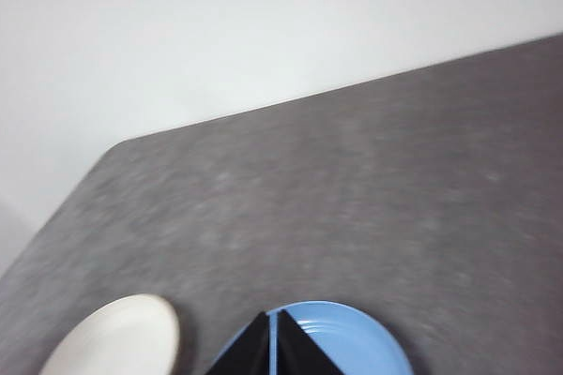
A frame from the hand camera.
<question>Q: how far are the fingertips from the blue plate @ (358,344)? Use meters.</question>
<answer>0.288 metres.</answer>
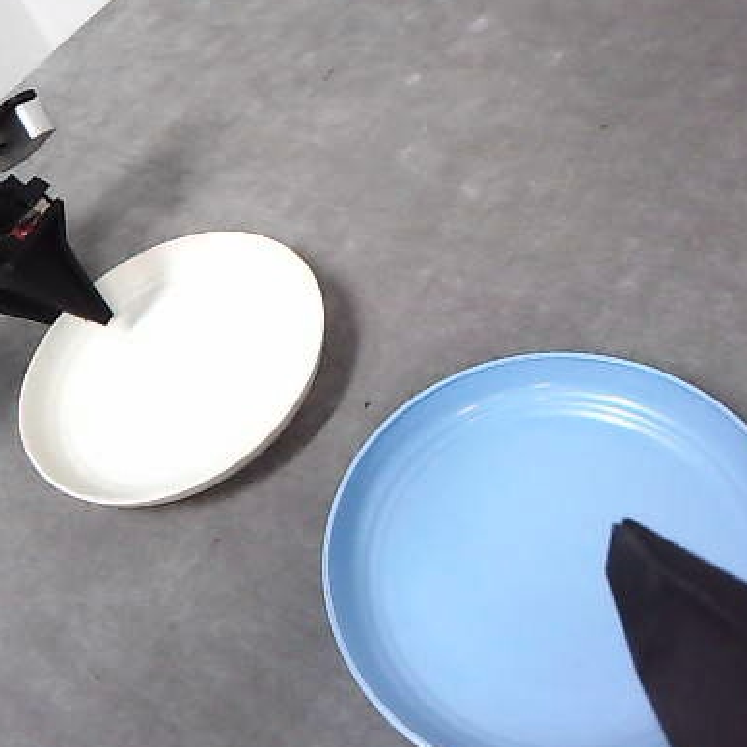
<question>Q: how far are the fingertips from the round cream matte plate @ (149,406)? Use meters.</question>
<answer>0.417 metres.</answer>
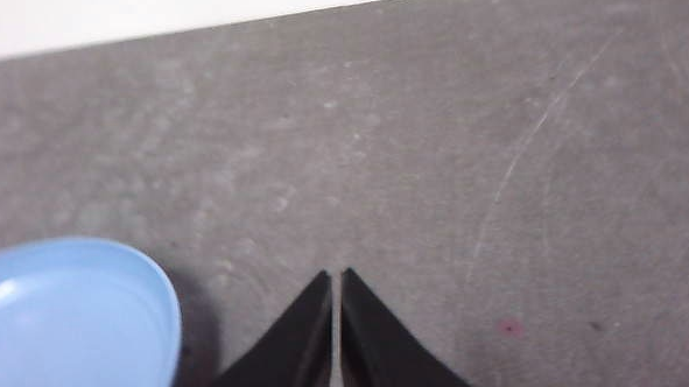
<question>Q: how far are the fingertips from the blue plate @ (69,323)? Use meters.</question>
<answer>0.233 metres.</answer>
